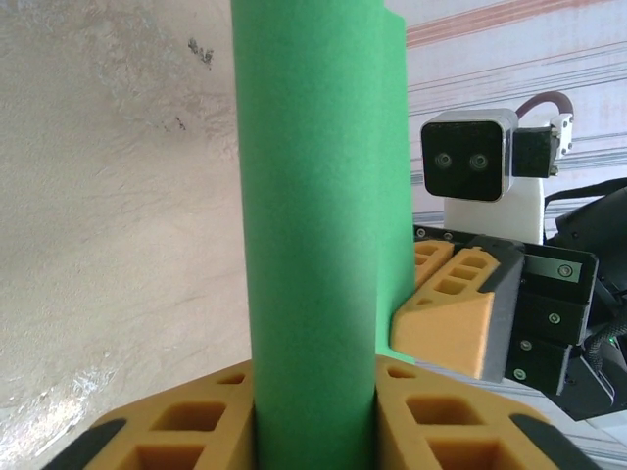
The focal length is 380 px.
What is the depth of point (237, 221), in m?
0.366
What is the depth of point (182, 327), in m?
0.297
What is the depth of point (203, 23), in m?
0.331
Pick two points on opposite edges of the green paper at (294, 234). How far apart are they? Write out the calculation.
True span ~ 2.1 cm
Edge pixels: (245, 236), (378, 231)
Span in the image = sqrt((378 - 245)**2 + (236 - 231)**2) = 133 px
